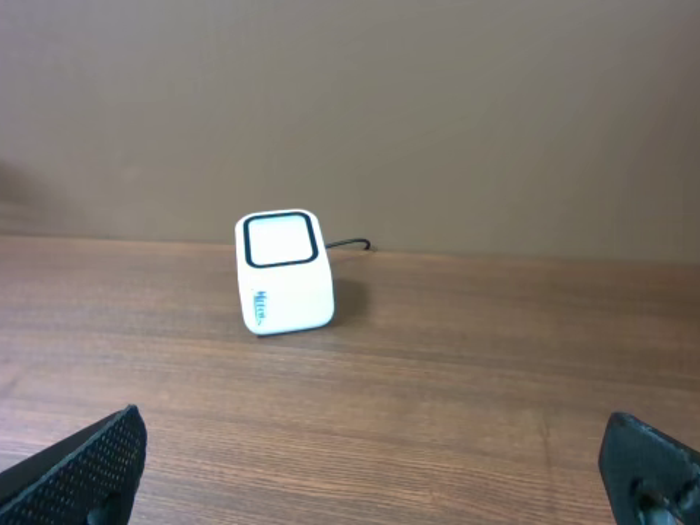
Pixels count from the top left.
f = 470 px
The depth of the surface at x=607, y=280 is 55 cm.
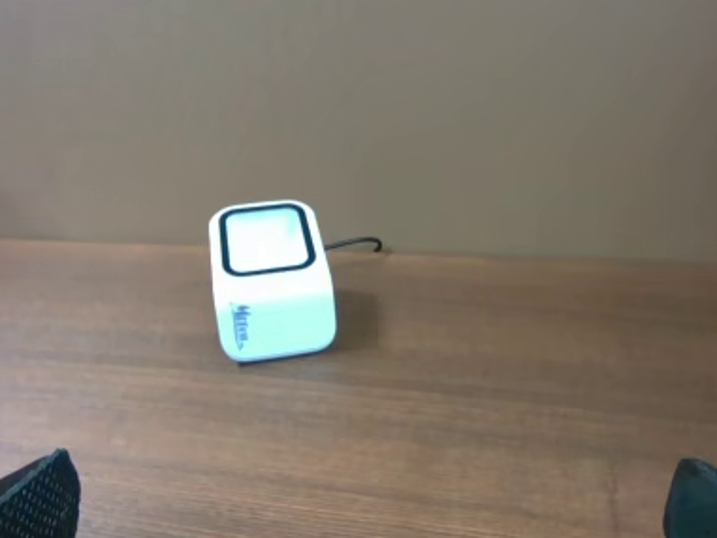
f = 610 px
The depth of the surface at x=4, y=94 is 66 cm.
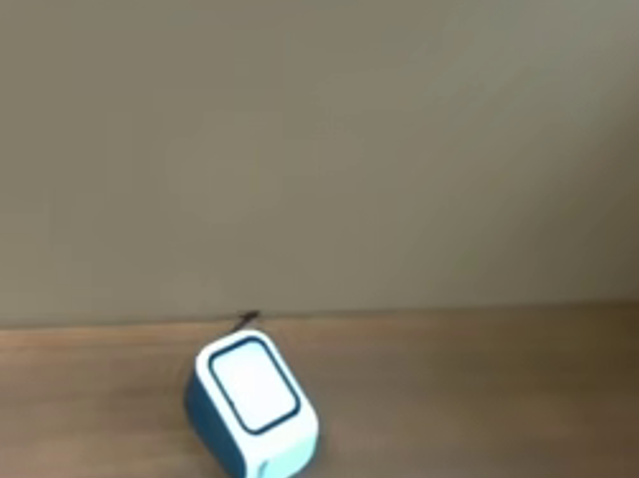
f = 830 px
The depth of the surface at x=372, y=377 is 92 cm.
